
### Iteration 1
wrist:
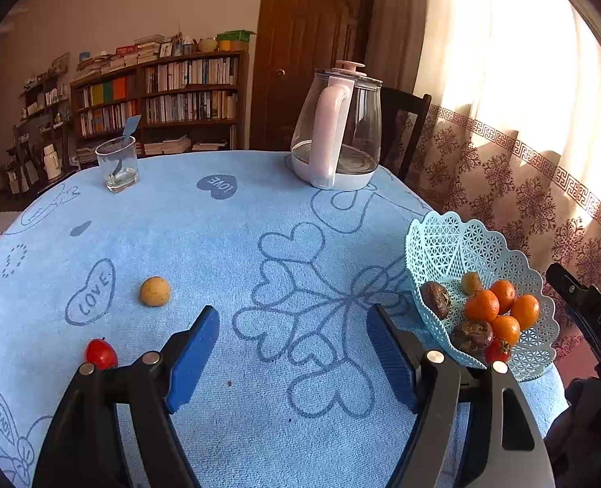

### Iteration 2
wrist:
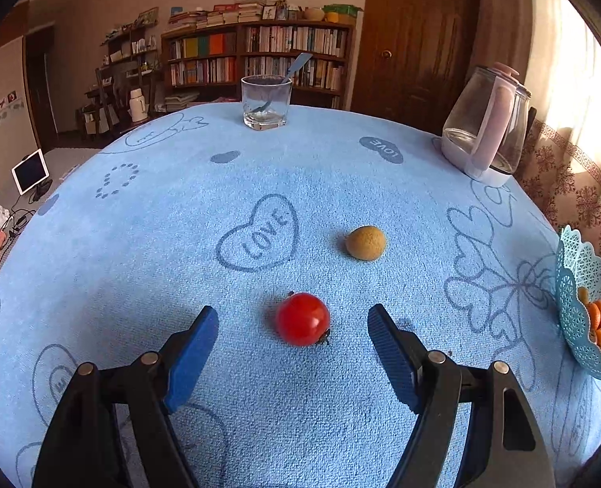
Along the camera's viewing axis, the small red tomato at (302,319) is 4.7 inches out.
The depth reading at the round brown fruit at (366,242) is 6.5 inches.
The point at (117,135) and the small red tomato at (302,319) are 76.6 inches apart.
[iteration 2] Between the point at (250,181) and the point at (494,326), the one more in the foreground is the point at (494,326).
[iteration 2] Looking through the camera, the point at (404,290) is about 6.3 inches away.
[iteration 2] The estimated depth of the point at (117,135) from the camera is 50.2 inches.
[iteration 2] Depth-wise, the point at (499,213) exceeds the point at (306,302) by 4.7 inches.
